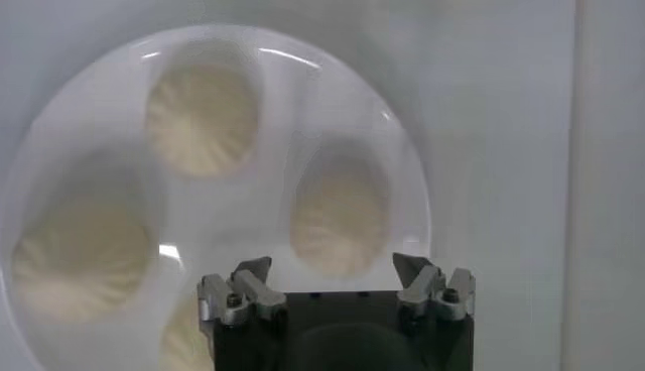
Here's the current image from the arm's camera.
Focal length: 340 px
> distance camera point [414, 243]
Around 29 cm
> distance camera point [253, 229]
Around 28 cm
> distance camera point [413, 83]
Around 30 cm
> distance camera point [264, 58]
Around 26 cm
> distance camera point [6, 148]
Around 25 cm
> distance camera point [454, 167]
Around 31 cm
